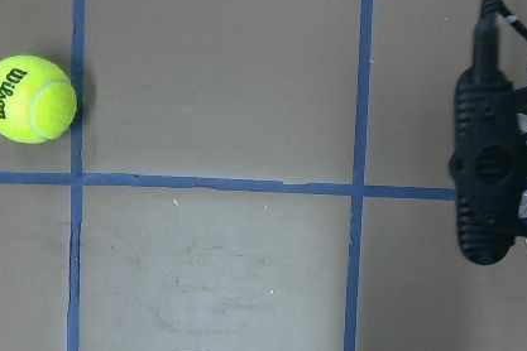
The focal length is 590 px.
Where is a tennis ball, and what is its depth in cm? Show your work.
Pixel: (28, 102)
Endpoints: (28, 56), (28, 143)
Apparent size = 143 - 56 = 87 px
Physical size: about 6.6 cm
Depth = focal length * physical size / apparent size = 590 * 6.6 / 87 = 44.8 cm
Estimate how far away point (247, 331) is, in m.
0.512
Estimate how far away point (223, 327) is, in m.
0.512
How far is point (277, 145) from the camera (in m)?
0.501
